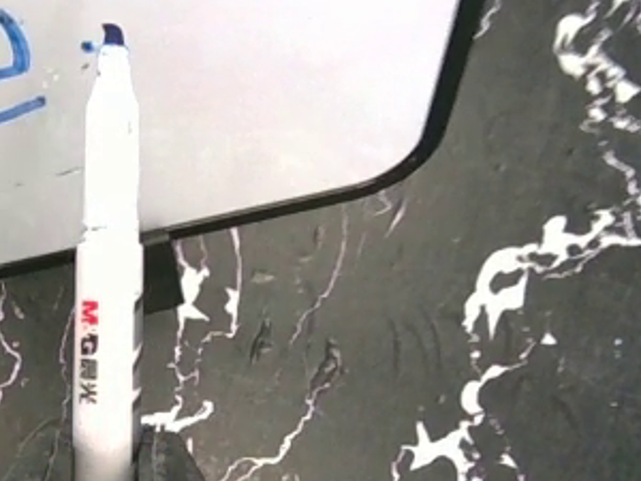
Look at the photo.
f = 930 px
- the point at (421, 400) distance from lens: 28.1 cm
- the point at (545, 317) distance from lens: 29.0 cm
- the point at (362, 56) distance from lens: 19.2 cm
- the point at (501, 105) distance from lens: 28.2 cm
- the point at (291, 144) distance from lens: 20.9 cm
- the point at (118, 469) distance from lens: 12.8 cm
